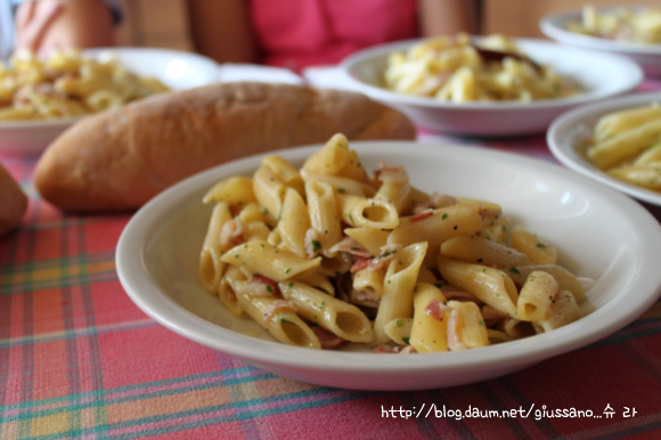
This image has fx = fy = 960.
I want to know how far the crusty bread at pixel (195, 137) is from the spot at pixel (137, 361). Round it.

17cm

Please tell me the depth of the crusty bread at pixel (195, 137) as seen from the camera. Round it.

59cm

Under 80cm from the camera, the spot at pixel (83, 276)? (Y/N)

Y

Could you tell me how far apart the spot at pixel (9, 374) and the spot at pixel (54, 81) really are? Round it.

35cm

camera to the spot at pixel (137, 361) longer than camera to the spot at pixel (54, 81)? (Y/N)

N

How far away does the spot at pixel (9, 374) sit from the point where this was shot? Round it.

45cm

